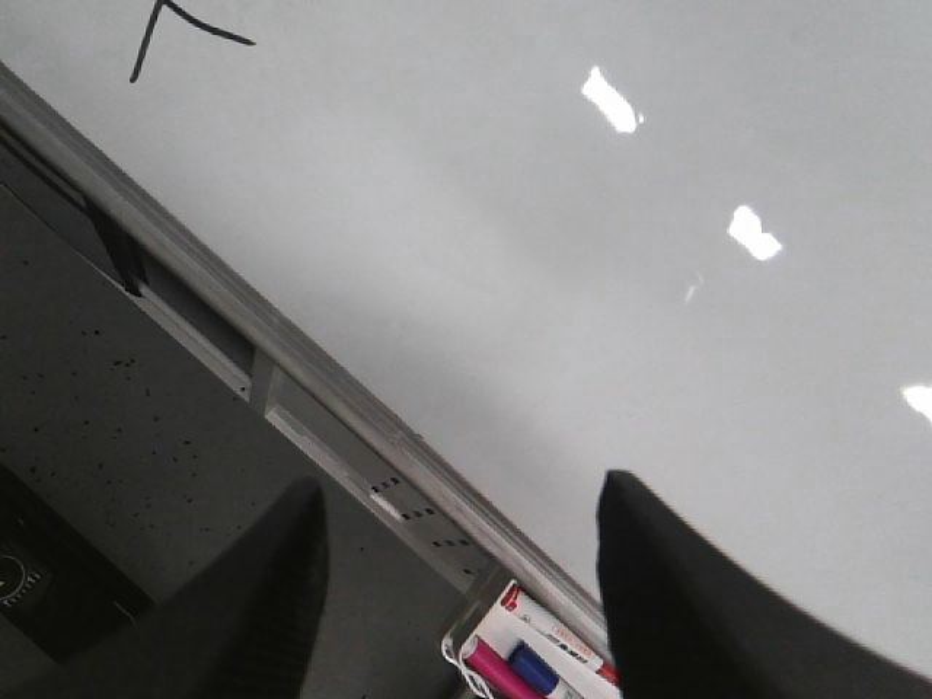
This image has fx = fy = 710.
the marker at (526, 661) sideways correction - right 38 millimetres
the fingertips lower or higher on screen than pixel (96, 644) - higher
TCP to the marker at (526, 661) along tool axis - 255 millimetres
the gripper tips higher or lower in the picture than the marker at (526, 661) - higher
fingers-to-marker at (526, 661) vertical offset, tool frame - down 285 millimetres
